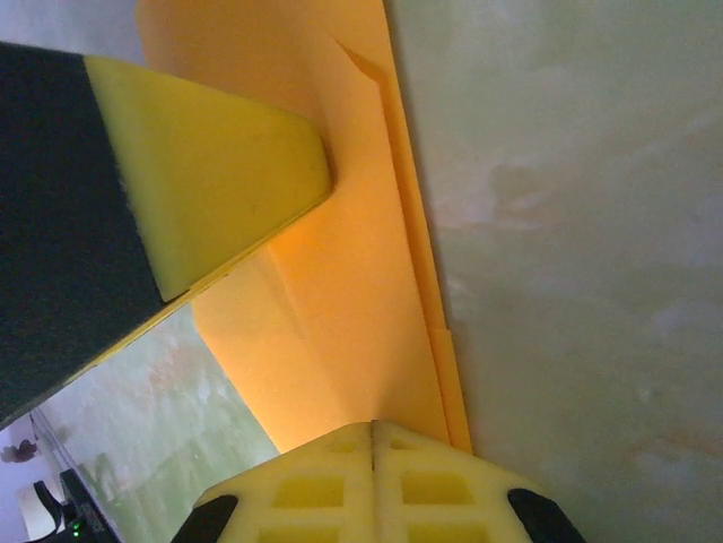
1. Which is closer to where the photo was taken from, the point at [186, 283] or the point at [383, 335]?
the point at [186, 283]
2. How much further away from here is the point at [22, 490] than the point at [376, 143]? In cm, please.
42.6 centimeters
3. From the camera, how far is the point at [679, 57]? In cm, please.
4.8 centimeters
